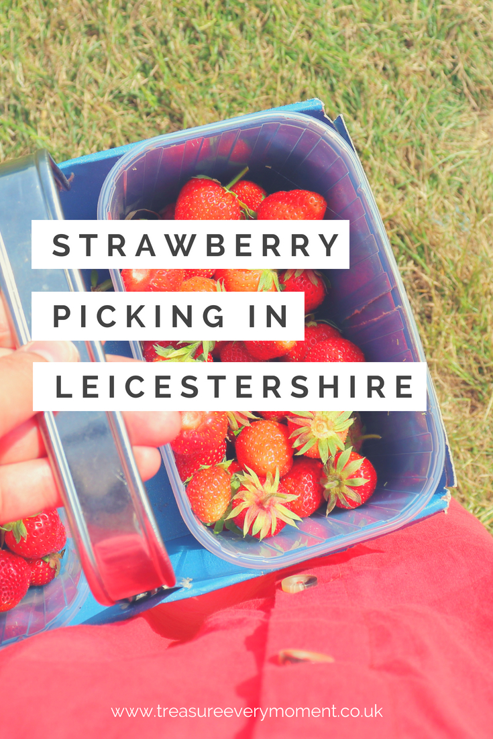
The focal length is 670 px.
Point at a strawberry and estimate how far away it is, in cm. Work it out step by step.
Position in the image: (261, 505)
Edges: (243, 472), (276, 533)
Size in pixels = √((276 - 243)² + (533 - 472)²) = 69 px
Physical size ≈ 2.8 cm
Distance = focal length × physical size / size in pixels = 670 × 2.8 / 69 = 27.2 cm
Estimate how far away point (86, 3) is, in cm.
36.8
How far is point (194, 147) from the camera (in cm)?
27.4
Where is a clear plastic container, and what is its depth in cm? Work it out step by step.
Position in the image: (349, 306)
Edges: (238, 118), (386, 532)
Size in pixels = √((386 - 238)² + (532 - 118)²) = 440 px
Physical size ≈ 18.0 cm
Distance = focal length × physical size / size in pixels = 670 × 18.0 / 440 = 27.4 cm
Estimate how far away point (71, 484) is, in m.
0.200
